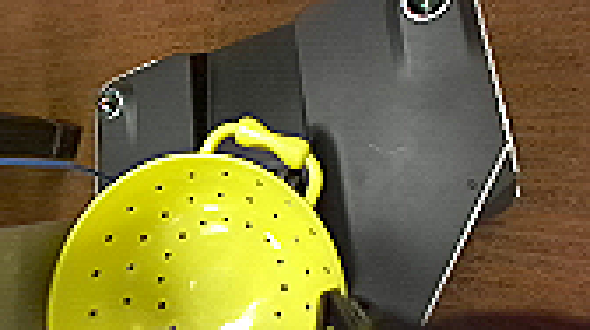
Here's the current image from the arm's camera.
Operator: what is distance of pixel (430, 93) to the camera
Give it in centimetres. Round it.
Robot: 38
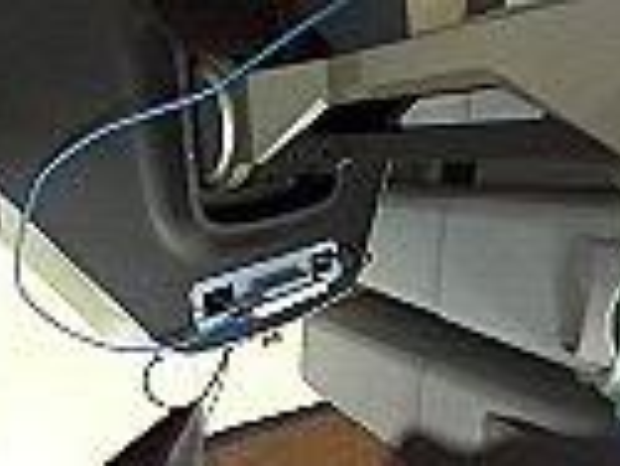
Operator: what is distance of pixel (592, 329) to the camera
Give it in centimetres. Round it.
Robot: 61
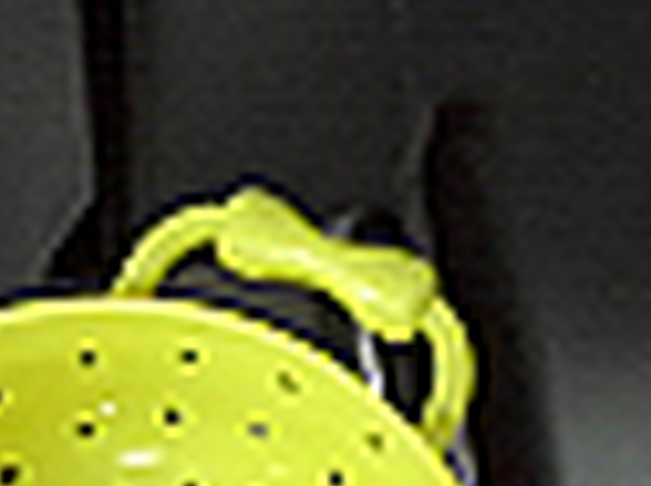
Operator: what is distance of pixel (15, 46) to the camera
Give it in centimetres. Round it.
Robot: 56
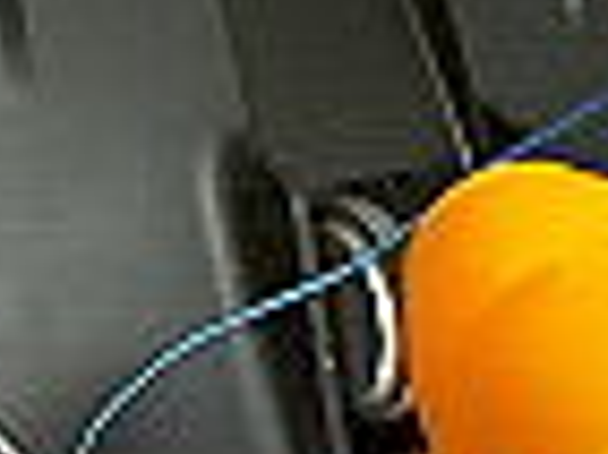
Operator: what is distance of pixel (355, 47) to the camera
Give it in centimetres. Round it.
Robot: 57
